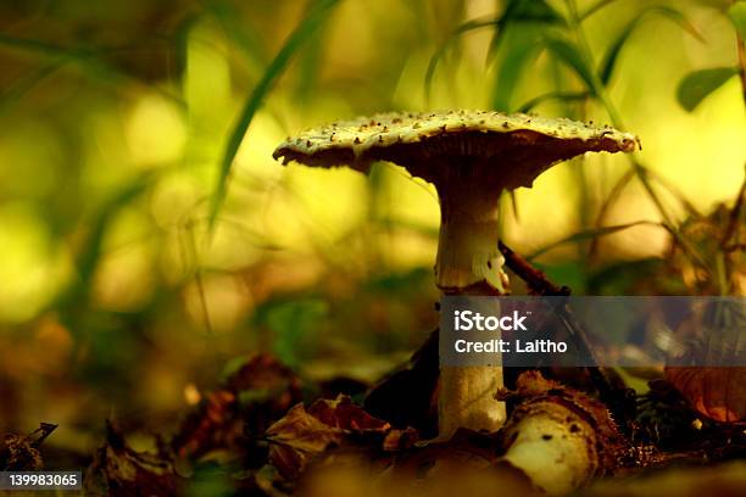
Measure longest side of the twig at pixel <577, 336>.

~67 millimetres

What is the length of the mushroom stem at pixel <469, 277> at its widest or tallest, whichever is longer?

~71 millimetres

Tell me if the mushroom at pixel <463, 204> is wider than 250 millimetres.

no

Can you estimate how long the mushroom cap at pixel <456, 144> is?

~96 millimetres

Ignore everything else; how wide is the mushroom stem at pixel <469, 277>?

~17 millimetres

